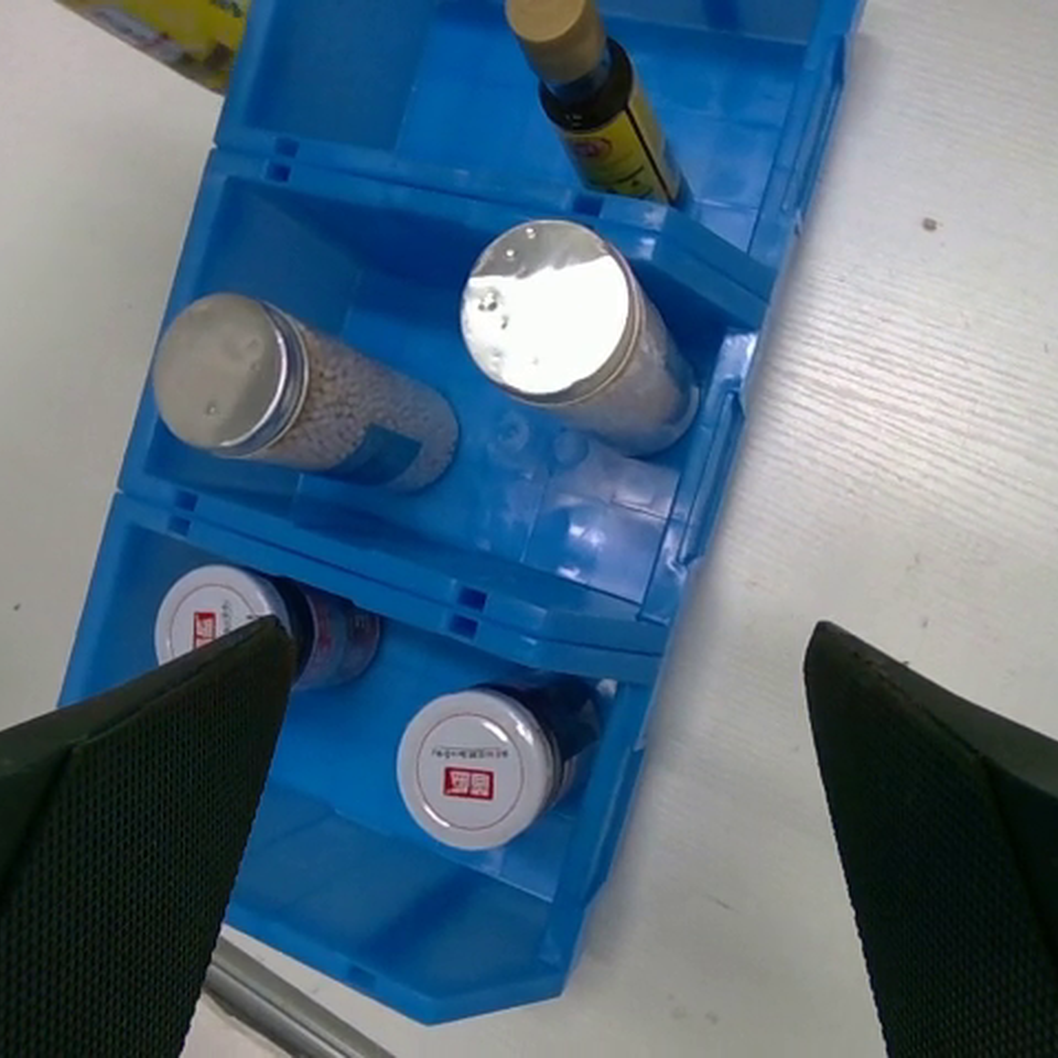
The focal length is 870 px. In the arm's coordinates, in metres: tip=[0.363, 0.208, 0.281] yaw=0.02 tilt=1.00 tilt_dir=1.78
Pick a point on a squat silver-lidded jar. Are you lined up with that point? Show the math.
Squat silver-lidded jar: pixel (565, 331)
Where the gripper would land, going straight down: (729, 622)
Error right in the image: about -0.033 m
Error up in the image: about 0.093 m
Image right, in the arm's axes = (cos(yaw), sin(yaw)) = (cos(0.02), sin(0.02)) = (1.000, 0.020)
Image up, in the arm's axes = (-sin(yaw), cos(yaw)) = (-0.020, 1.000)
Move = error right * image right + error up * image up = -0.033 * (1.000, 0.020) + 0.093 * (-0.020, 1.000) = (-0.035, 0.092) m
New position = tip + move = (0.363, 0.208) + (-0.035, 0.092) = (0.328, 0.300) m
Distance to move = sqrt((-0.035)^2 + 0.092^2) = 0.098 m
Lined up (within 0.02 m)? 0.098 >= 0.02, so no
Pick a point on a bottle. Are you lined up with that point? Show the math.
Bottle: pixel (589, 87)
Where the gripper would land, going straight down: (729, 622)
Error right in the image: about -0.033 m
Error up in the image: about 0.193 m
Image right, in the arm's axes = (cos(yaw), sin(yaw)) = (cos(0.02), sin(0.02)) = (1.000, 0.020)
Image up, in the arm's axes = (-sin(yaw), cos(yaw)) = (-0.020, 1.000)
Move = error right * image right + error up * image up = -0.033 * (1.000, 0.020) + 0.193 * (-0.020, 1.000) = (-0.037, 0.192) m
New position = tip + move = (0.363, 0.208) + (-0.037, 0.192) = (0.326, 0.400) m
Distance to move = sqrt((-0.037)^2 + 0.192^2) = 0.196 m
Lined up (within 0.02 m)? 0.196 >= 0.02, so no
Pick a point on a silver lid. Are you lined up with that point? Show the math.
Silver lid: pixel (232, 364)
Where the gripper would land, going straight down: (729, 622)
Error right in the image: about -0.155 m
Error up in the image: about 0.090 m
Image right, in the arm's axes = (cos(yaw), sin(yaw)) = (cos(0.02), sin(0.02)) = (1.000, 0.020)
Image up, in the arm's axes = (-sin(yaw), cos(yaw)) = (-0.020, 1.000)
Move = error right * image right + error up * image up = -0.155 * (1.000, 0.020) + 0.090 * (-0.020, 1.000) = (-0.157, 0.087) m
New position = tip + move = (0.363, 0.208) + (-0.157, 0.087) = (0.206, 0.295) m
Distance to move = sqrt((-0.157)^2 + 0.087^2) = 0.179 m
Lined up (within 0.02 m)? 0.179 >= 0.02, so no
